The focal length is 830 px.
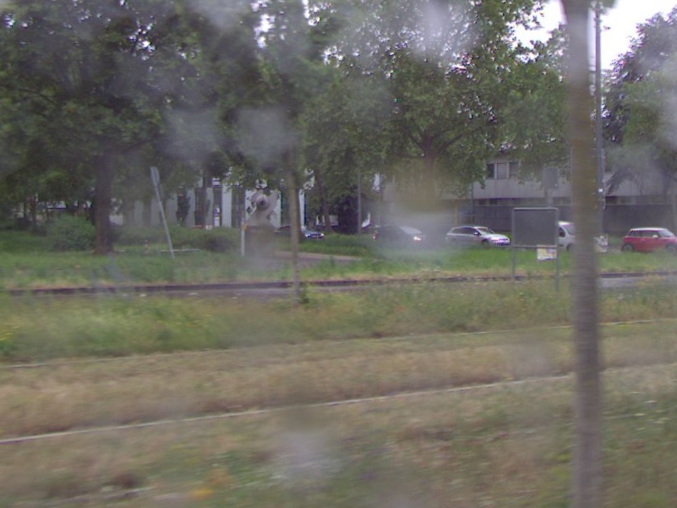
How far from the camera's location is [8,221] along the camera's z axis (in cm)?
6542

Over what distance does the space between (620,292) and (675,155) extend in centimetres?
4741

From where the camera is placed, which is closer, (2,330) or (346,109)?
(2,330)

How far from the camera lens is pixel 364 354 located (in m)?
8.41

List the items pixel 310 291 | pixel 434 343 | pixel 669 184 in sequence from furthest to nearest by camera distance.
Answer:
pixel 669 184, pixel 310 291, pixel 434 343

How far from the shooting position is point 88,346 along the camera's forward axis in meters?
9.14

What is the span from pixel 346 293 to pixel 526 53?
107 ft

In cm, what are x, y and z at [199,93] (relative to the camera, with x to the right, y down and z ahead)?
(-556, -616, 3291)

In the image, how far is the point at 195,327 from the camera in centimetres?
1042

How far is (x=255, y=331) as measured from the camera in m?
10.6

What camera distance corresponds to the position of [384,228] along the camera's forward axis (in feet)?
169

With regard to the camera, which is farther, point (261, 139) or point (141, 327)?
point (261, 139)

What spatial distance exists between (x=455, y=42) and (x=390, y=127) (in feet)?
17.3

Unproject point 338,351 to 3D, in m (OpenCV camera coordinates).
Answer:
(0.00, 0.95, 8.52)

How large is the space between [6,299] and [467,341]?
636 cm

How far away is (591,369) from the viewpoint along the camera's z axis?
8.02 m

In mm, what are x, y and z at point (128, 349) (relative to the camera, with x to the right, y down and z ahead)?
(-2263, 982, 8984)

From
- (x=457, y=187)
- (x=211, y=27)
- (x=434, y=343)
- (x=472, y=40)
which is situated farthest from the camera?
(x=457, y=187)

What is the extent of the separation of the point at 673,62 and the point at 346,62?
24802 mm

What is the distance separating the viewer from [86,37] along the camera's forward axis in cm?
2558

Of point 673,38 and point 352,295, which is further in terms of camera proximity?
point 673,38

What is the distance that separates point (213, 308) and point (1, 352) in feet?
10.1

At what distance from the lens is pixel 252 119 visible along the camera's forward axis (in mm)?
13080
